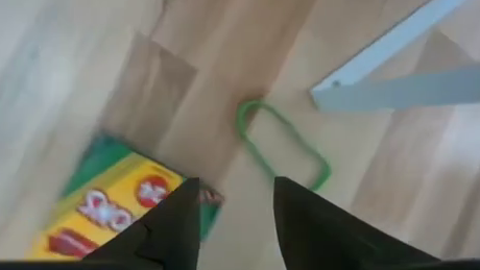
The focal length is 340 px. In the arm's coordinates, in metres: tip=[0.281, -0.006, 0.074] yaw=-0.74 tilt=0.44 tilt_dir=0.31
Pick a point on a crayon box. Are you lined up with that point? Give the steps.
Crayon box: pixel (109, 217)
Where the gripper would land: (193, 169)
Offset right in the image ≈ -0.046 m
Offset up in the image ≈ -0.023 m
Image right, in the arm's axes = (cos(yaw), sin(yaw)) = (cos(-0.74), sin(-0.74)) = (0.738, -0.674)
Image up, in the arm's axes = (-sin(yaw), cos(yaw)) = (0.674, 0.738)
Move = offset right × image right + offset up × image up = -0.046 × (0.738, -0.674) + (-0.023) × (0.674, 0.738) = (-0.049, 0.014) m
Goal = tip + move = (0.281, -0.006) + (-0.049, 0.014) = (0.232, 0.008) m
Distance to move = √((-0.049)² + 0.014²) = 0.051 m
Lined up (within 0.02 m)? 0.051 ≥ 0.02, so no
